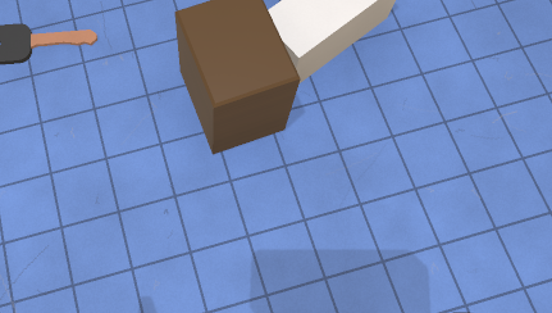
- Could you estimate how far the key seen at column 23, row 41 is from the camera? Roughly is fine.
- Approx. 0.29 m
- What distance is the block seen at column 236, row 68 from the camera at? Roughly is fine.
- Approx. 0.23 m
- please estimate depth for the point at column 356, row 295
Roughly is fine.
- Approx. 0.27 m
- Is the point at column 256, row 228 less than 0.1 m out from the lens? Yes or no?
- No
